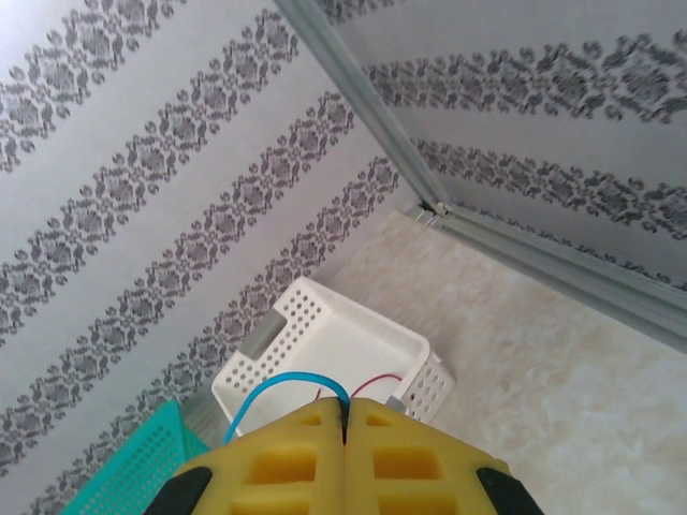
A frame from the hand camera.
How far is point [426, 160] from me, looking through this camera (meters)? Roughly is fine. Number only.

0.68

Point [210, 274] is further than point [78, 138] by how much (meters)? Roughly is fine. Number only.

0.13

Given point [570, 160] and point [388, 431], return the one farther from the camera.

point [570, 160]

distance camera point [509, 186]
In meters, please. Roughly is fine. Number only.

0.53

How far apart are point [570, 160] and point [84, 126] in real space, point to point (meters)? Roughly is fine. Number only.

0.56

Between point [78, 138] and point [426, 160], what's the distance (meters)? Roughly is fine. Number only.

0.49

